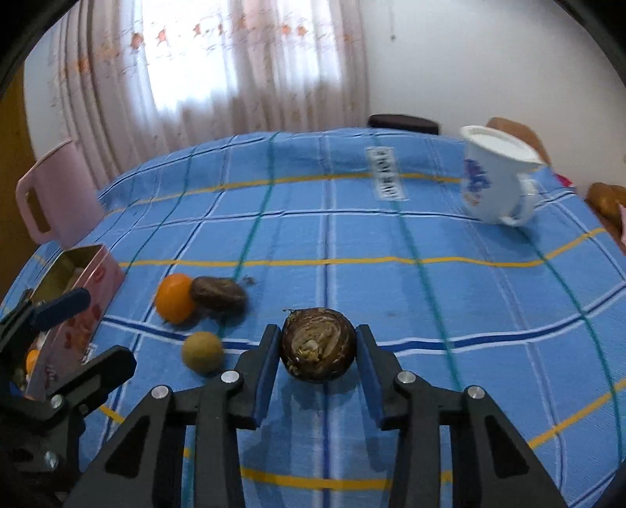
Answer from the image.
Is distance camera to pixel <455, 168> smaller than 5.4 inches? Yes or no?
No
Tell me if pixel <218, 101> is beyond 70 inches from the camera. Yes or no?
No
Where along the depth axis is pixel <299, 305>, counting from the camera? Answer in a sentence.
Seen from the camera, pixel <299, 305> lies at a depth of 6.6 inches.
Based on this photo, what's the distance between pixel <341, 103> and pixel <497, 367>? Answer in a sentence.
Going straight from pixel <341, 103> to pixel <497, 367> covers 83.9 inches.
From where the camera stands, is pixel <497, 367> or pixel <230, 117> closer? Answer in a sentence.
Of pixel <497, 367> and pixel <230, 117>, the camera is closer to pixel <497, 367>.
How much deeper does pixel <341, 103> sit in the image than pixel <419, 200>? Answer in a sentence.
The camera's distance to pixel <341, 103> is greater than its distance to pixel <419, 200> by 55.1 inches.
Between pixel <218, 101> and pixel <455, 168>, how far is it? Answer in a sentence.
Measured point to point, pixel <455, 168> and pixel <218, 101> are 49.0 inches apart.
